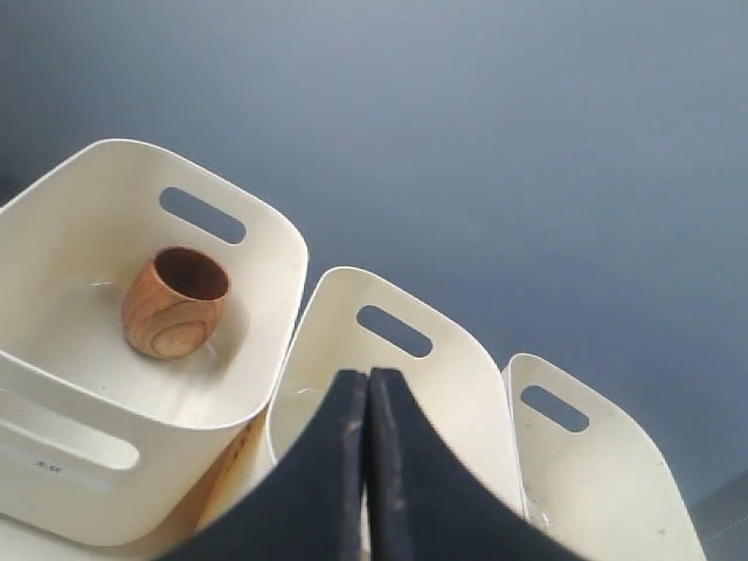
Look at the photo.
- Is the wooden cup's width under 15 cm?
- yep
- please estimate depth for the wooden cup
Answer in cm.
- 43.7 cm
